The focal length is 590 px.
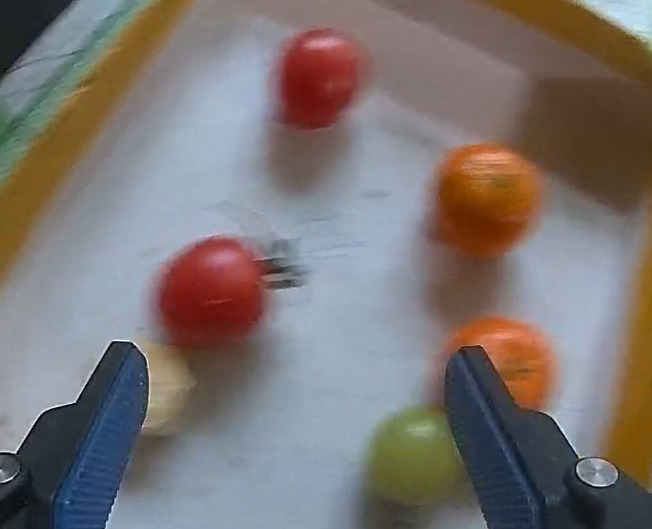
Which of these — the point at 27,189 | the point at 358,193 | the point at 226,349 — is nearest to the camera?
the point at 27,189

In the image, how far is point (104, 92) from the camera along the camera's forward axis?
0.546 ft

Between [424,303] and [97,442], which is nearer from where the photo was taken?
[97,442]

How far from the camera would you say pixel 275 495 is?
6.49 inches

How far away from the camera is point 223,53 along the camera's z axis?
0.203m

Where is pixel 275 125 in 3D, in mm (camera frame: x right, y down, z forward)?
(-17, -48, 198)

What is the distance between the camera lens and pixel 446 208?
17.4 cm

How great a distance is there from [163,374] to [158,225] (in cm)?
5.2

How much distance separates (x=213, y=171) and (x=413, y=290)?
7.6 centimetres

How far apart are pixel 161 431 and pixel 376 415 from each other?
0.210 ft

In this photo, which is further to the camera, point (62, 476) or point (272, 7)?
point (272, 7)

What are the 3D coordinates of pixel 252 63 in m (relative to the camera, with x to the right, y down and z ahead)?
(-0.027, -0.073, 0.203)

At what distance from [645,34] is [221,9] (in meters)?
0.203

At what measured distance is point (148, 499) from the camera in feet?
0.523

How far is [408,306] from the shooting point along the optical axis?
0.613ft

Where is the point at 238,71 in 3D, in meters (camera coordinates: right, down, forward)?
(-0.031, -0.069, 0.202)

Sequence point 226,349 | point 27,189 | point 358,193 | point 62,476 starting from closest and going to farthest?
point 62,476 < point 27,189 < point 226,349 < point 358,193

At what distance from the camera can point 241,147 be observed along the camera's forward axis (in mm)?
194

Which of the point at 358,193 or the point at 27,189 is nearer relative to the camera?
the point at 27,189

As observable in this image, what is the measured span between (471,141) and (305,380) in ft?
0.342

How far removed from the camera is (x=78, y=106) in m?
0.156

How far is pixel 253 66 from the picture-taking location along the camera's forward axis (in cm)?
20.3

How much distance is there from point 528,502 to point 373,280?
11.8 centimetres
